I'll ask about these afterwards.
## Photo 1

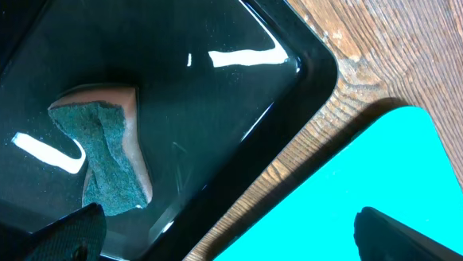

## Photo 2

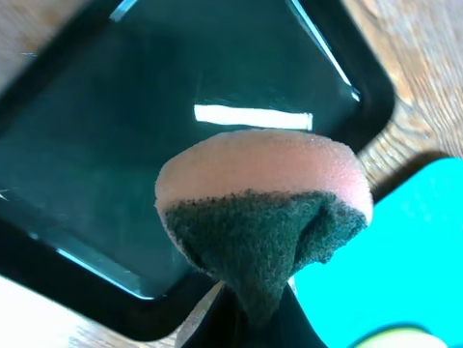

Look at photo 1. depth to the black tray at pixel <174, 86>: 20 centimeters
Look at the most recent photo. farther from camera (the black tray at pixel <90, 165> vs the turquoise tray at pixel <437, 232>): The turquoise tray
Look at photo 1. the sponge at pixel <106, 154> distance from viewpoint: 18 centimeters
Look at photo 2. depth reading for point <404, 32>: 25 centimeters
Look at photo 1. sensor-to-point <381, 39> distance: 23 centimeters
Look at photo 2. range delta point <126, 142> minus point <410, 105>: -4 centimeters
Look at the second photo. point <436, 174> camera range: 29 centimeters
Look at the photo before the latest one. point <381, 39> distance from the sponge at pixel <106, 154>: 25 centimeters
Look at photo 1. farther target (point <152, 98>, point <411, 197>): Point <411, 197>
